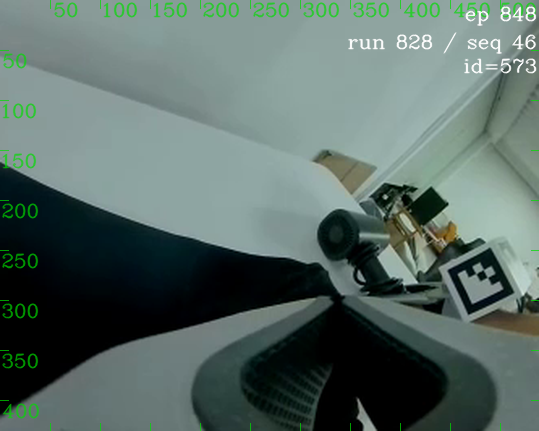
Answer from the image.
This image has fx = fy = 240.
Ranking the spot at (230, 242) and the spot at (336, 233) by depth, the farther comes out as the spot at (336, 233).
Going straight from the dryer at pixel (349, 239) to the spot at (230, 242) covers 15.8 cm.
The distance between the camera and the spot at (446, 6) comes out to 45.8 cm.
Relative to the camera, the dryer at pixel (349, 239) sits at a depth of 33.0 cm.
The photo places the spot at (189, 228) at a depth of 27.0 cm.
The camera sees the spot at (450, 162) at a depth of 344.0 cm.
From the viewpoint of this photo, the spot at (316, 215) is 44.3 cm away.
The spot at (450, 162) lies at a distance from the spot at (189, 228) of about 461.7 cm.
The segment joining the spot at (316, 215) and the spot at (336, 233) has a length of 10.3 cm.
